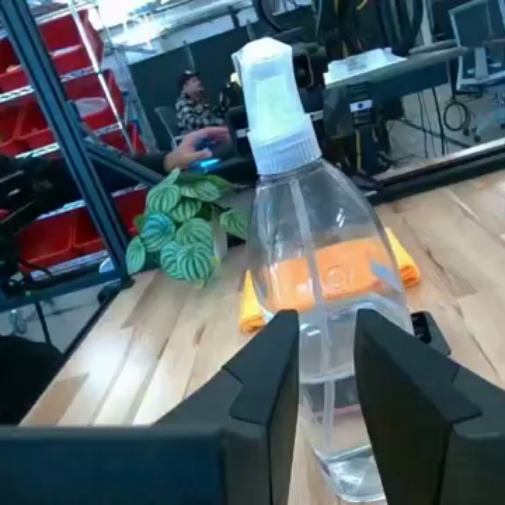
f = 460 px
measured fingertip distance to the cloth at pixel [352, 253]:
57 millimeters
